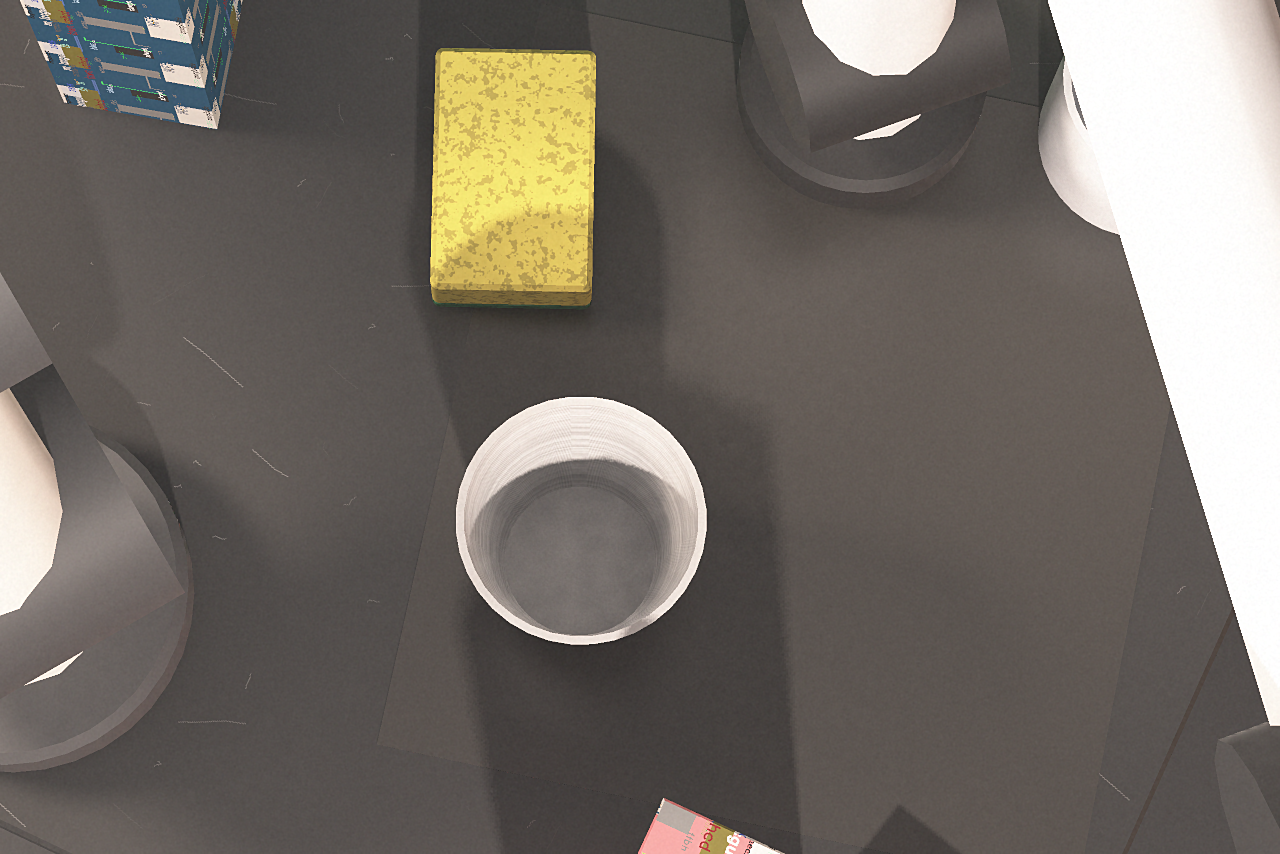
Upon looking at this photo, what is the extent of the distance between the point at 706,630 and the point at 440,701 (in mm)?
105

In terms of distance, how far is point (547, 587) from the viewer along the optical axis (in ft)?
5.578

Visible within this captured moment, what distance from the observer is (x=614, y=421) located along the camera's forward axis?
1625 mm

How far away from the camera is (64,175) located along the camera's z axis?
1.730 metres

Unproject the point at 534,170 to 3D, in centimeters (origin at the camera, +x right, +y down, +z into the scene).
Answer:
(-4.0, -9.8, 169.7)

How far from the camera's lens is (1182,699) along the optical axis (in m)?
1.702

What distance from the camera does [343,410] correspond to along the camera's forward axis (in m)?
1.715

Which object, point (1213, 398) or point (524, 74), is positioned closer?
point (1213, 398)

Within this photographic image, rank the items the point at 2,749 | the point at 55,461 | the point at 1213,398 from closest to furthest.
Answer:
the point at 1213,398
the point at 55,461
the point at 2,749

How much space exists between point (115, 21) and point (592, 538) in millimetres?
275

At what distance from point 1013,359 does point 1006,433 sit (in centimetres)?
2.9

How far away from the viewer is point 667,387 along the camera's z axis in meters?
1.719

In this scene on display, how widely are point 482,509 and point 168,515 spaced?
0.405 feet

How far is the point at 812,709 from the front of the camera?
5.570ft

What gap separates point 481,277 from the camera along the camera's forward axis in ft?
5.542

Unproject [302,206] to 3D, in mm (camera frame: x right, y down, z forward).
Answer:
(-131, -86, 1730)
